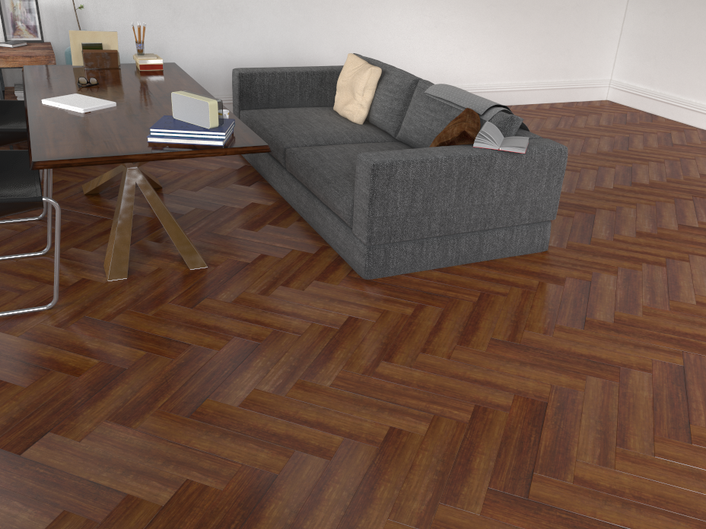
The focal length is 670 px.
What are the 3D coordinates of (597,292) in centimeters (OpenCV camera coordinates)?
(131, 15, 361)

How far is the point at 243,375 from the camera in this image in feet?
9.10

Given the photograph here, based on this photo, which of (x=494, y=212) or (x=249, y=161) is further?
(x=249, y=161)

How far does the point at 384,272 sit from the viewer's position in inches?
143

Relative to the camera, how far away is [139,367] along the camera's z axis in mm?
2787

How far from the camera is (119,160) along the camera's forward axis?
290 cm

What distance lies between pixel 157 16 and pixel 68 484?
480 cm

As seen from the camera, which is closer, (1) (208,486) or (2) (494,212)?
(1) (208,486)

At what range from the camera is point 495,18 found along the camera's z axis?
7.31 metres

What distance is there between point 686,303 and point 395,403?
1.86 m

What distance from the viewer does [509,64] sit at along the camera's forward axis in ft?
25.0

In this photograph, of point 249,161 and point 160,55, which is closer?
point 249,161

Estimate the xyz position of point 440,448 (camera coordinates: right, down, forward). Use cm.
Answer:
(32, 67, 242)

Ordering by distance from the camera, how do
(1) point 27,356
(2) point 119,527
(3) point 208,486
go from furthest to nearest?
(1) point 27,356, (3) point 208,486, (2) point 119,527

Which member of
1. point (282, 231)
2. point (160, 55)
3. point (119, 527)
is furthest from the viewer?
point (160, 55)

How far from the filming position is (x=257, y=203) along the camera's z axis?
4.57 metres

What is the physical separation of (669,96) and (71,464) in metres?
7.36

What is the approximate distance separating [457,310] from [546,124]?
14.2 feet

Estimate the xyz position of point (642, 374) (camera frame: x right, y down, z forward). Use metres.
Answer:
(1.26, 0.48, 2.91)

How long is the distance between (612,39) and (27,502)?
7991mm

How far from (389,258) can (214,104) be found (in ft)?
3.92

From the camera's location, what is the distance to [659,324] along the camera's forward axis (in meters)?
3.32

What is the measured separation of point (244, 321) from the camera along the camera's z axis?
316cm
